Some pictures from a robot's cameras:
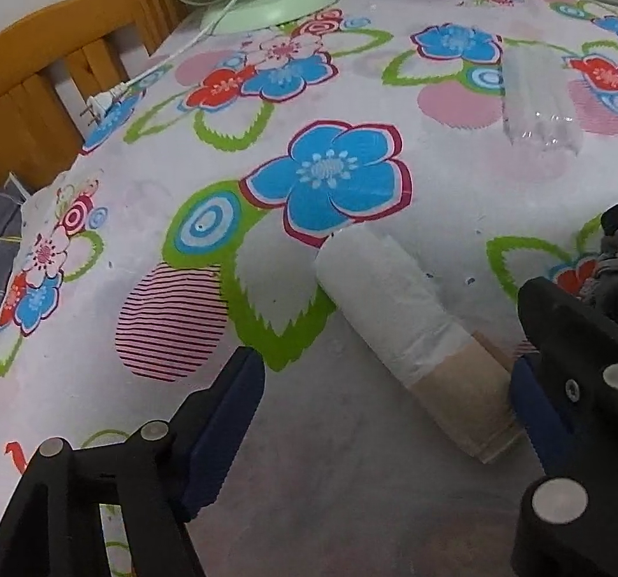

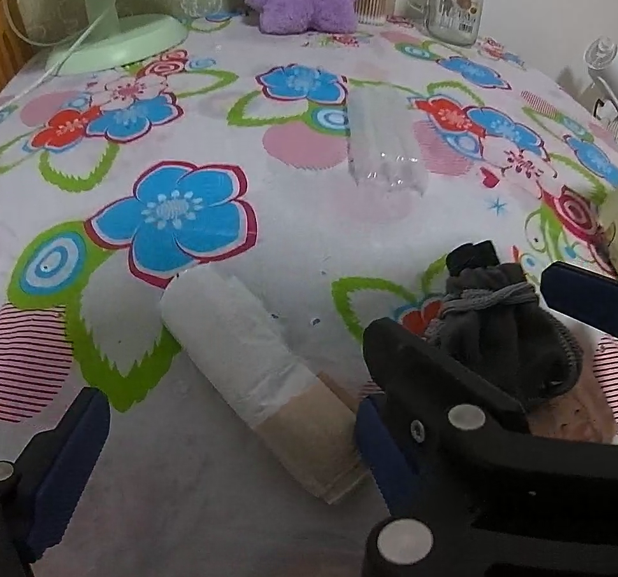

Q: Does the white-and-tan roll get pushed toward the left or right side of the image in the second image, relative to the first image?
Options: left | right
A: left
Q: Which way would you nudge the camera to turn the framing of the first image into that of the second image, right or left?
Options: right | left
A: right
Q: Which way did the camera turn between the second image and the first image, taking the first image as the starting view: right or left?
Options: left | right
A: right
